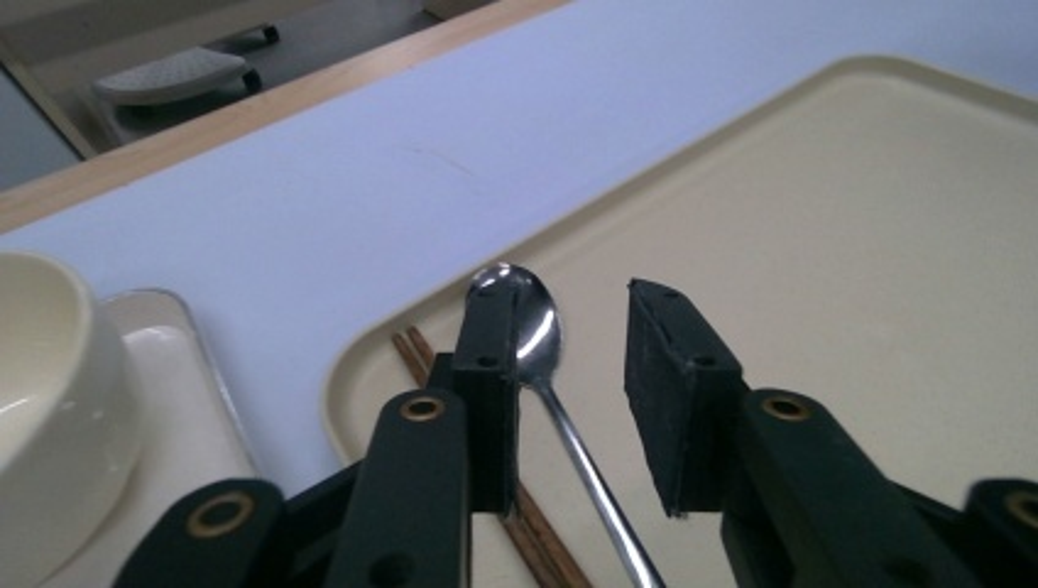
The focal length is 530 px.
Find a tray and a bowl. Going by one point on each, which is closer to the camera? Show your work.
Tray: pixel (838, 221), depth ≈ 24.8 cm
Bowl: pixel (69, 383), depth ≈ 14.0 cm
Depths: 14.0 < 24.8
Closer to the camera: bowl
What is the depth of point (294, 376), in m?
0.218
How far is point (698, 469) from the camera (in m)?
0.077
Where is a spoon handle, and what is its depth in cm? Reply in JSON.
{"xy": [635, 559], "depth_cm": 16.1}
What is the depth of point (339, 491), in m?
0.068
